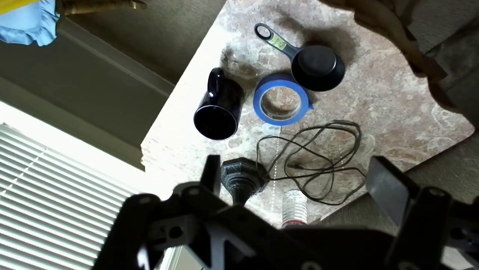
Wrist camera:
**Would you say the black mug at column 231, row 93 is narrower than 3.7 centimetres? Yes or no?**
no

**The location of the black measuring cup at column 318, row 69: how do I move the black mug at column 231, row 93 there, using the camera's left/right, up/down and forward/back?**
right by 15.7 centimetres / up by 4.1 centimetres / back by 1.7 centimetres

